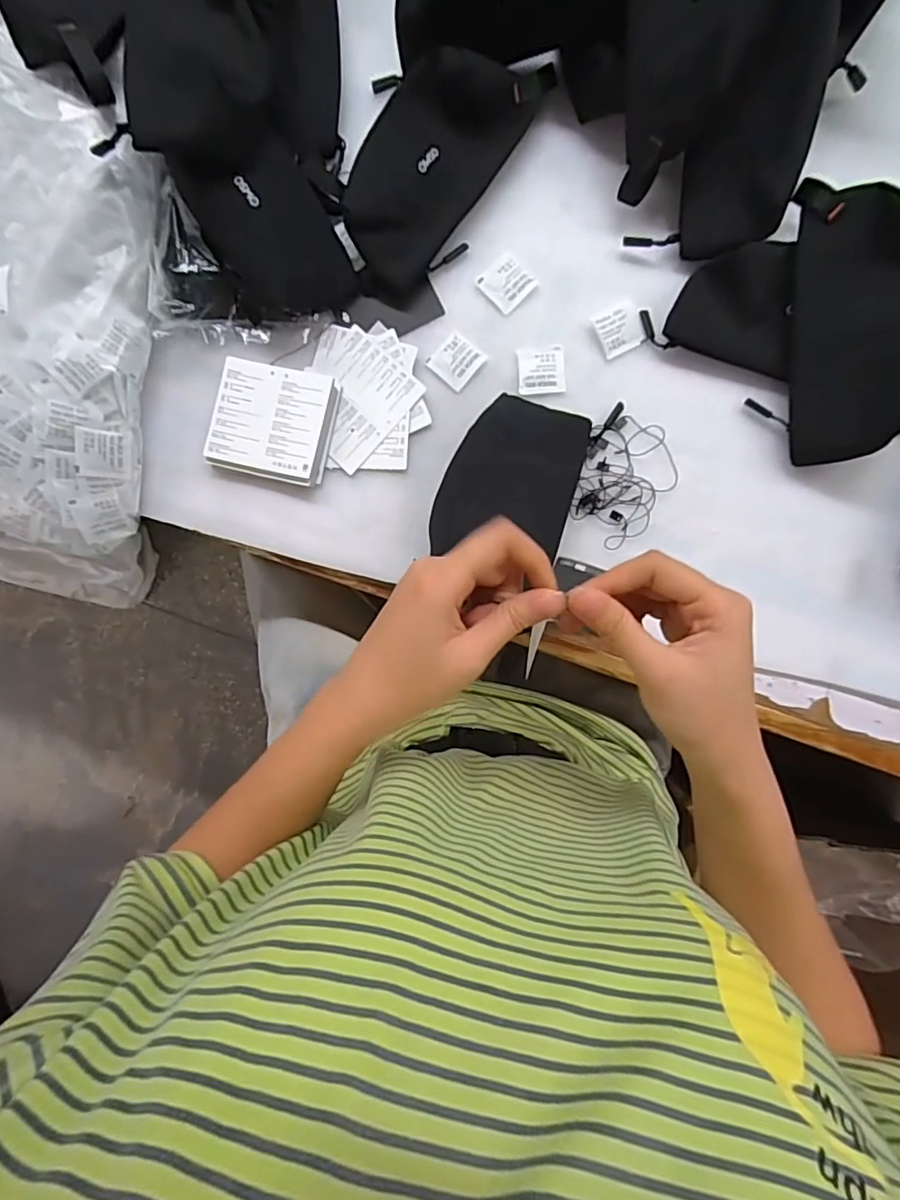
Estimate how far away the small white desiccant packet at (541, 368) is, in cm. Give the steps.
Edge pixels: (541, 348), (541, 396)
True size ≈ 4.1 cm
Apparent size = 396 - 348 = 48 px
Focal length ≈ 550 px
Distance from the camera = focal length * true size / apparent size = 550 * 4.1 / 48 = 47.0 cm
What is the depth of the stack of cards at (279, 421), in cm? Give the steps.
Edge pixels: (213, 407), (332, 433)
True size ≈ 10.6 cm
Apparent size = sqrt((332 - 213)^2 + (433 - 407)^2) = 122 px
Distance from the camera = focal length * true size / apparent size = 550 * 10.6 / 122 = 47.8 cm
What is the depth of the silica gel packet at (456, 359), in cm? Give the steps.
Edge pixels: (472, 343), (441, 381)
True size ≈ 4.2 cm
Apparent size = sqrt((472 - 441)^2 + (381 - 343)^2) = 49 px
Distance from the camera = focal length * true size / apparent size = 550 * 4.2 / 49 = 47.1 cm
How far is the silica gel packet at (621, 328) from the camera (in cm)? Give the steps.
Edge pixels: (593, 332), (639, 311)
True size ≈ 4.3 cm
Apparent size = sqrt((639 - 593)^2 + (332 - 311)^2) = 51 px
Distance from the camera = focal length * true size / apparent size = 550 * 4.3 / 51 = 46.4 cm
